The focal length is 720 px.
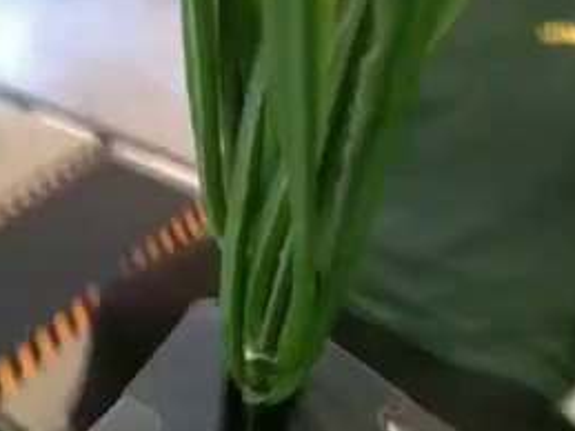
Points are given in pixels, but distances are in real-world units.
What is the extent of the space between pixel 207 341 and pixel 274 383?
0.034ft

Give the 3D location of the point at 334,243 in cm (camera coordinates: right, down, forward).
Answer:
(0.5, 0.3, 7.8)

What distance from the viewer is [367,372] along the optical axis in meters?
0.08

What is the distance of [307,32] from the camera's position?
69mm

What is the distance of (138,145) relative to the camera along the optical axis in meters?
2.52

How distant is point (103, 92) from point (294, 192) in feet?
9.38

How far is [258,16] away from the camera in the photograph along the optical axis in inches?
2.87

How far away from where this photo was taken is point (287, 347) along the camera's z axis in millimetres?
83

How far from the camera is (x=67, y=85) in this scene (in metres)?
2.79

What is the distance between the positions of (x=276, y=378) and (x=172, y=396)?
15 millimetres

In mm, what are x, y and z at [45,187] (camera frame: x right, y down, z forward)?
(-744, -85, 2130)

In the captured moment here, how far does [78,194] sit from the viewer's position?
7.023ft

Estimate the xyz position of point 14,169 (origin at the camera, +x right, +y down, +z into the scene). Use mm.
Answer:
(-891, -149, 2244)

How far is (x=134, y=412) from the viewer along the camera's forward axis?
0.229ft

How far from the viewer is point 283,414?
0.08 meters

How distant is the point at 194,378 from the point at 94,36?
3366mm
